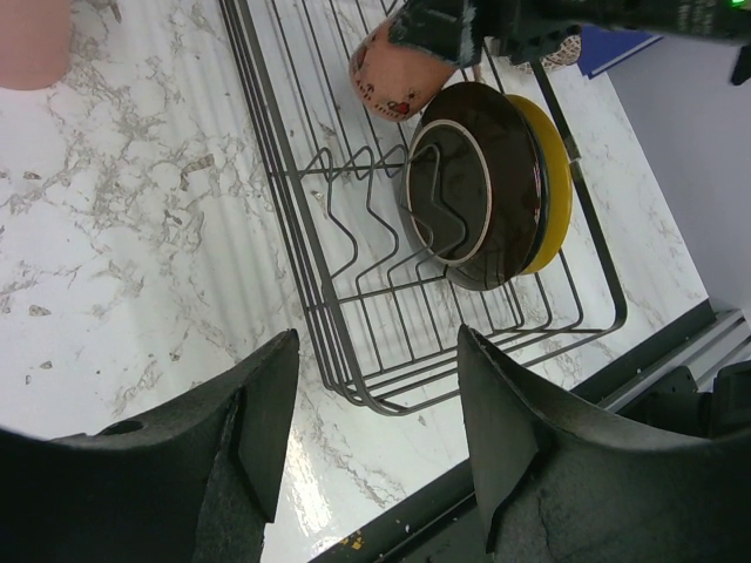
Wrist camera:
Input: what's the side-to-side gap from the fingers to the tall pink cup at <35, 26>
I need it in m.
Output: 0.197 m left
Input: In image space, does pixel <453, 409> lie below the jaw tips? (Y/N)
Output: Y
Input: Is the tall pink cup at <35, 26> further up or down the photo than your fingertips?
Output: up
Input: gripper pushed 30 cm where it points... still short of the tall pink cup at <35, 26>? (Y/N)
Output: N
